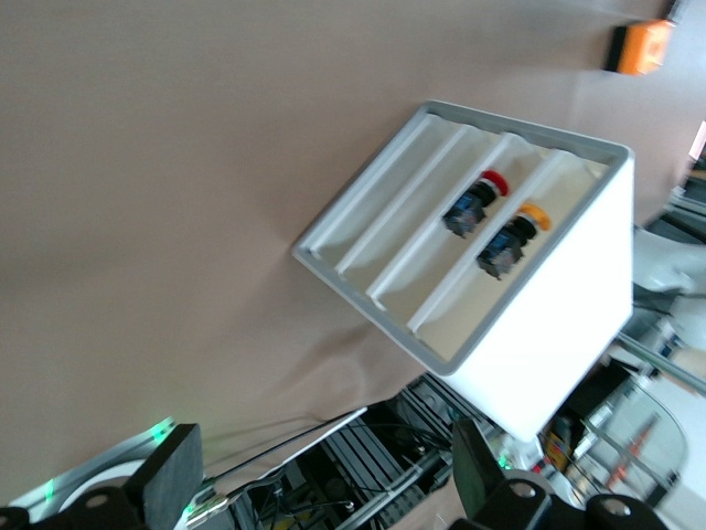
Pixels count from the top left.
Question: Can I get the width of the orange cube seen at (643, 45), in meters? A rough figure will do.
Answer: 0.10 m.

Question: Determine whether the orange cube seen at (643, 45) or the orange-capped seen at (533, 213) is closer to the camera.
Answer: The orange-capped.

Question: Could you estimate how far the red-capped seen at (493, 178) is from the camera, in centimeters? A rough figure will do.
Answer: 47 cm.

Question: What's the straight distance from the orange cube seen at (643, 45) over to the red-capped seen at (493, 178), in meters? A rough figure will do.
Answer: 0.51 m.

